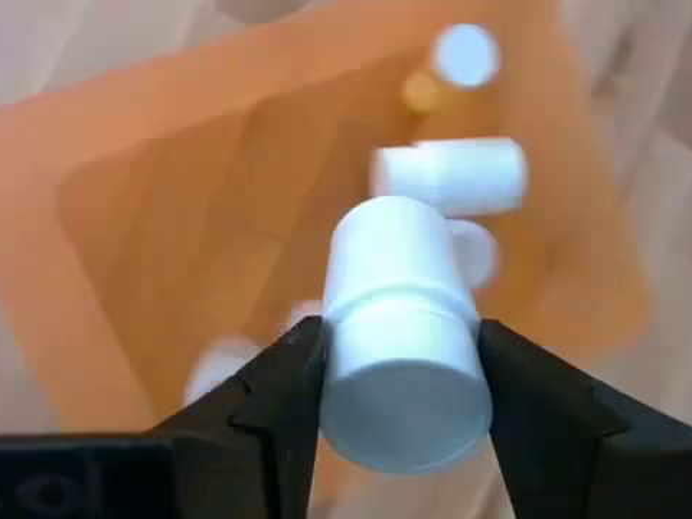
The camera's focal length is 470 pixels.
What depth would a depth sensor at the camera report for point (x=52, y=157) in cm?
23.5 cm.

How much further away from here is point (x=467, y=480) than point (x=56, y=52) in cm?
4.6 cm.

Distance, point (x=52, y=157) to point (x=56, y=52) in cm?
5.5 cm.

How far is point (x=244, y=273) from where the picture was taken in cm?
25.8 cm.

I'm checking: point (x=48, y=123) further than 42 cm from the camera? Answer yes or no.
No.

